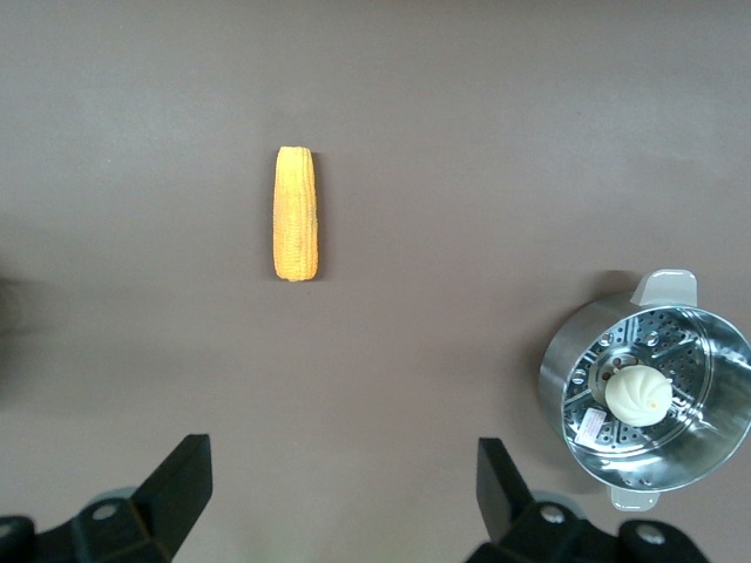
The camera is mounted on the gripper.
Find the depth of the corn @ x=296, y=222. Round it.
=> Close to 51 centimeters.
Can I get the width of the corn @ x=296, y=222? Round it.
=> Around 5 centimeters, I'd say.
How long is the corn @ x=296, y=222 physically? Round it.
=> 15 centimeters end to end.
